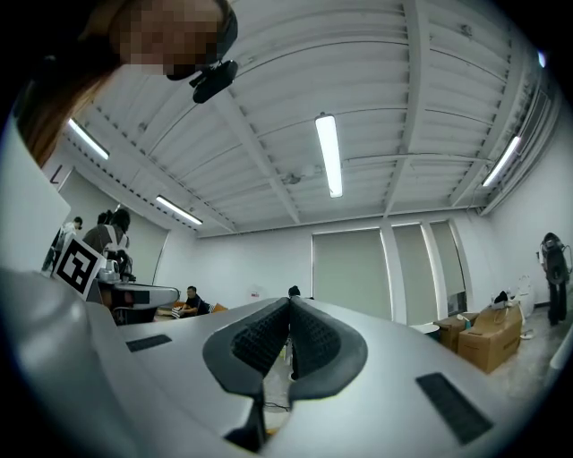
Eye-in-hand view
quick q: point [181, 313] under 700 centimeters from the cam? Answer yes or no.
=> Yes.
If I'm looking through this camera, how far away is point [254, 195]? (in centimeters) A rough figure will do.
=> 328
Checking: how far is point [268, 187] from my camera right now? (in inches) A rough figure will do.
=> 118
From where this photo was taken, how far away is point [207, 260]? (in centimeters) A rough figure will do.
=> 498
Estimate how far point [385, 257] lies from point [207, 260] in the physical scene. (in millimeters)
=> 6201
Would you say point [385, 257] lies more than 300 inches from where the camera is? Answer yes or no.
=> No.
